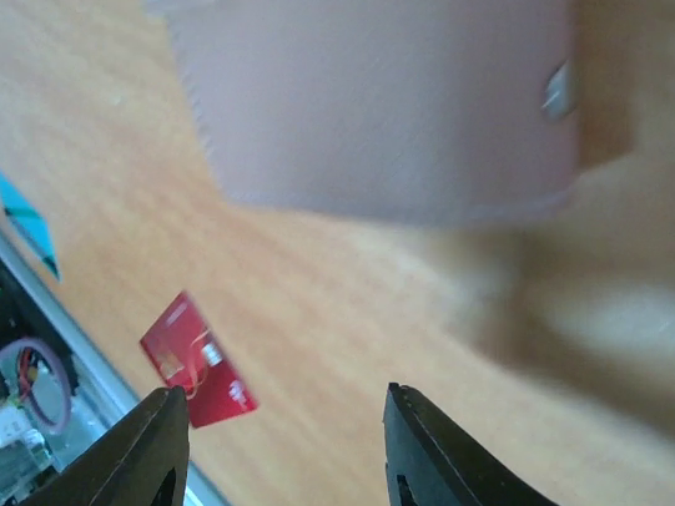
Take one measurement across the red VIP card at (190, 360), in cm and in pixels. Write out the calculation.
True span ≈ 5.3 cm
Opposite edges: (162, 315), (226, 417)
Span in the image = √((226 - 162)² + (417 - 315)²) = 120 px
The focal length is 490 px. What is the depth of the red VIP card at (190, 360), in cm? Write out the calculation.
Depth = focal length × true span / span in the image = 490 × 5.3 / 120 = 21.6 cm
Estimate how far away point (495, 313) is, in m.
0.093
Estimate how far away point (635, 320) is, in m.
0.075
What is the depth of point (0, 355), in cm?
41.5
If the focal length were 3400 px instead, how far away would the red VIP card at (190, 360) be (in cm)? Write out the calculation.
Depth = focal length × true span / span in the image = 3400 × 5.3 / 120 = 150.2 cm
